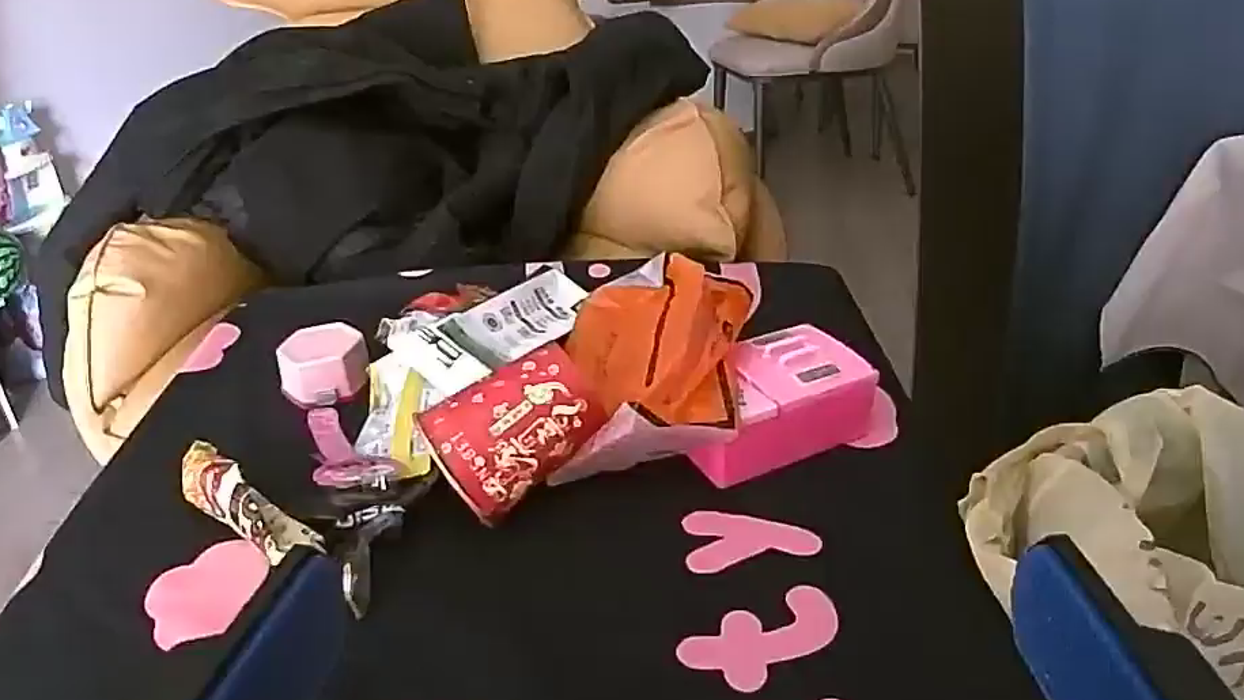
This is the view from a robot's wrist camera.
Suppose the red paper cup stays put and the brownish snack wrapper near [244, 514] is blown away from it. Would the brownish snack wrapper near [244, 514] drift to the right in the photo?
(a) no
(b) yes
a
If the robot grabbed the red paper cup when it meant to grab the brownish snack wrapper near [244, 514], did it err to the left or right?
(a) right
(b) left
a
